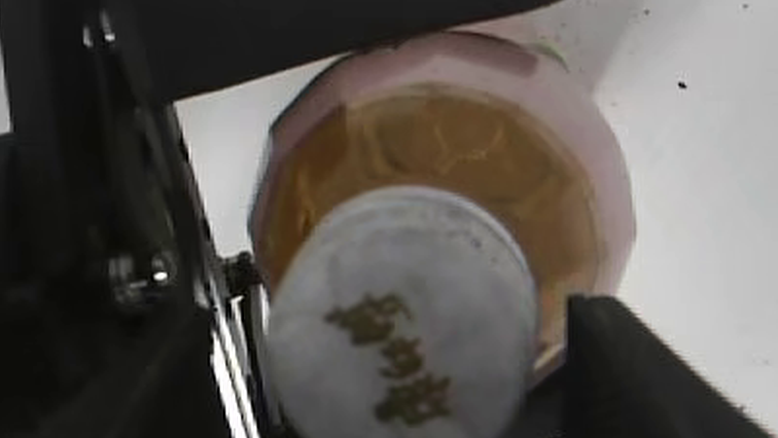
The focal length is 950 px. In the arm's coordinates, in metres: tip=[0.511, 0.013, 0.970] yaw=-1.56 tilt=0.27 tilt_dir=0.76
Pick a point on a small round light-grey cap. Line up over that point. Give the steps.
Small round light-grey cap: pixel (399, 326)
Spot straight below the gripper: (489, 122)
Gap right in the picture ≈ 0.005 m (measured parallel to the ground, though from here the point appears left of the landing spot)
Gap up in the picture ≈ 0.019 m (measured parallel to the ground, though from here the point appears below the landing spot)
Picture right, in the arm's axes = (cos(yaw), sin(yaw)) = (cos(-1.56), sin(-1.56)) = (0.011, -1.000)
Picture up, in the arm's axes = (-sin(yaw), cos(yaw)) = (1.000, 0.011)
Move = gap right * picture right + gap up * picture up = 0.005 * (0.011, -1.000) + 0.019 * (1.000, 0.011) = (0.019, -0.005) m
Target = tip + move = (0.511, 0.013) + (0.019, -0.005) = (0.530, 0.008) m
Distance to move = sqrt(0.019^2 + (-0.005)^2) = 0.01965 m
Lined up to begin with (within 0.02 m)? 0.01965 < 0.02, so yes
